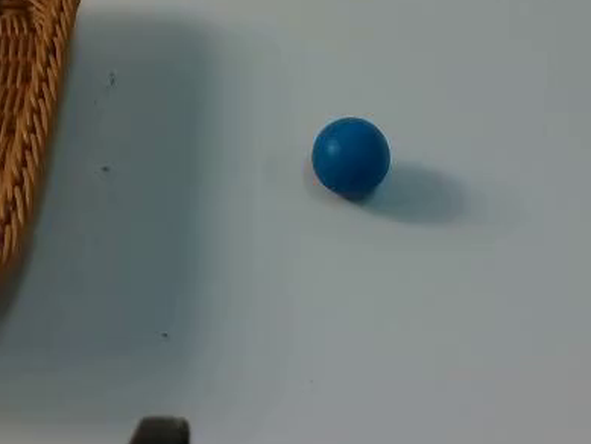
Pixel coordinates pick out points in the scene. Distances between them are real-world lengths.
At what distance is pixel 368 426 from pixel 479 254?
0.399ft

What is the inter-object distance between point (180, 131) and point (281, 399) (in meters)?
0.178

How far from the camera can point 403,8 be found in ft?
2.031

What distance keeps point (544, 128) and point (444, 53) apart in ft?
0.264

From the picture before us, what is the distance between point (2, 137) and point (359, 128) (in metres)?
0.197

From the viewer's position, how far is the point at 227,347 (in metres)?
0.445

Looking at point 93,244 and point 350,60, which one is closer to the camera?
point 93,244

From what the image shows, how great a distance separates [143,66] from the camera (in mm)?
560

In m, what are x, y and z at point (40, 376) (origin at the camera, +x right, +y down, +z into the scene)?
(-0.119, 0.072, 0.423)

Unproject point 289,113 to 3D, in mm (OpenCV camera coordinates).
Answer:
(-4, -64, 548)

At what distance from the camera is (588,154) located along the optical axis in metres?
0.552

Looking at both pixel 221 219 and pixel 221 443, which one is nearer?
pixel 221 443

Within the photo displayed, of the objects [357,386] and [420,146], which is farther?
[420,146]

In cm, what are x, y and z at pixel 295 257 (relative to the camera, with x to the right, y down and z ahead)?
(0.0, 1.9, 48.3)

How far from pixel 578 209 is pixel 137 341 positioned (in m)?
0.253

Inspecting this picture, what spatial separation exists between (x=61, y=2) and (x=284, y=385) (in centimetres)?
24.1

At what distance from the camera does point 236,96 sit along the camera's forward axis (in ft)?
1.813

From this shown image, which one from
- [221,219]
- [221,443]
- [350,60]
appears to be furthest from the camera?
[350,60]

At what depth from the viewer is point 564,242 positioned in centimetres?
50.9

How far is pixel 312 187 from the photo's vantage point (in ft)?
1.688

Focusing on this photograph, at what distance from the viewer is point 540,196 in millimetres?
527

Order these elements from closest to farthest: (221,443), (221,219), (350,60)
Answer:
(221,443) < (221,219) < (350,60)

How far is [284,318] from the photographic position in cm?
45.8
